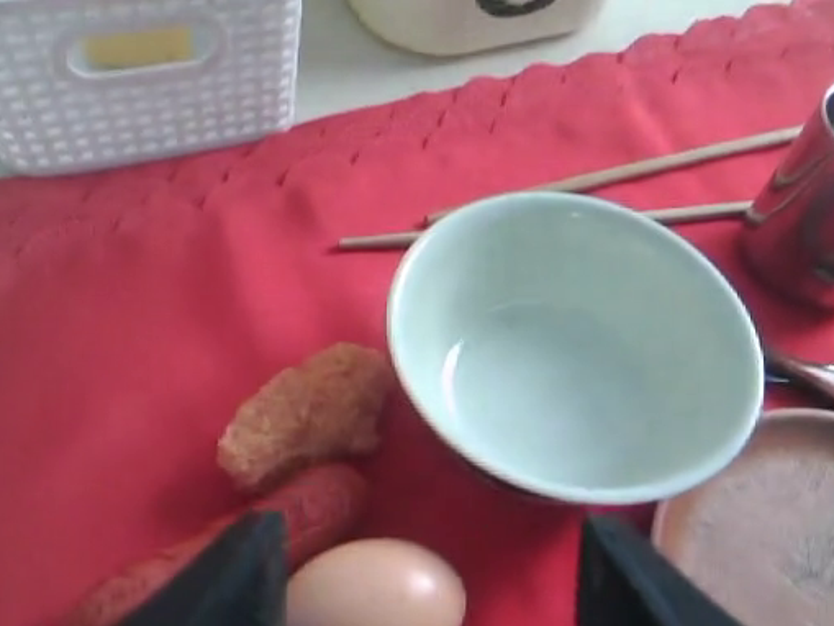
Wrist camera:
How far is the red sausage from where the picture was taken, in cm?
25.4cm
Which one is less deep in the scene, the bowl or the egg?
the egg
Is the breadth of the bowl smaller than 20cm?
yes
